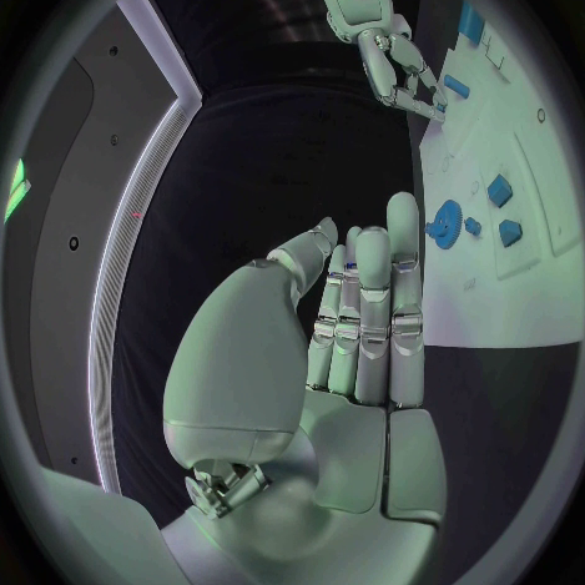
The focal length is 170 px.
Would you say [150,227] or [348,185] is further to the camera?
[150,227]

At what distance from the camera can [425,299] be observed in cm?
24.0

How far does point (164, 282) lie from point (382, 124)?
1360 millimetres

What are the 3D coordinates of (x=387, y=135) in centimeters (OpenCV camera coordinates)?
(44.5, -59.5, 59.3)

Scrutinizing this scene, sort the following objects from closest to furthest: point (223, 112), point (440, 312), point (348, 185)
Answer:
point (440, 312)
point (348, 185)
point (223, 112)

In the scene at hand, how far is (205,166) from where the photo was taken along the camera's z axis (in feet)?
2.904

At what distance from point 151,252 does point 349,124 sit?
1.348 metres

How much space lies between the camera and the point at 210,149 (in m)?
0.908

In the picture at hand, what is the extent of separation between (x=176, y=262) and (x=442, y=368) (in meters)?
1.091

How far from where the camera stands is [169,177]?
1.027m

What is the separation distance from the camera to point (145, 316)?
83.6cm

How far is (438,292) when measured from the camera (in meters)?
0.204

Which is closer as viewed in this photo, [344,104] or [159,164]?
[344,104]

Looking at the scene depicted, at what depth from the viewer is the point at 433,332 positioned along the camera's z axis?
20.2 centimetres

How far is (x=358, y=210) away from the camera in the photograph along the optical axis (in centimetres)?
58.9

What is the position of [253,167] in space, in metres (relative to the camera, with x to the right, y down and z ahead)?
(-0.195, -0.500, 0.753)

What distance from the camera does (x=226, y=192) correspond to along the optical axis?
0.781 m

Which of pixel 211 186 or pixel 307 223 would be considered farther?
pixel 211 186

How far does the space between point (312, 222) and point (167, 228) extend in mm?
930

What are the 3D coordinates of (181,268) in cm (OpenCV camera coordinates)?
(-59.5, -10.1, 79.6)

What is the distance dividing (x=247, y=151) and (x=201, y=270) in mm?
563

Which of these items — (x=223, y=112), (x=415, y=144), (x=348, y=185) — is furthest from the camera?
(x=223, y=112)

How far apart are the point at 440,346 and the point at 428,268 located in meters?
0.119
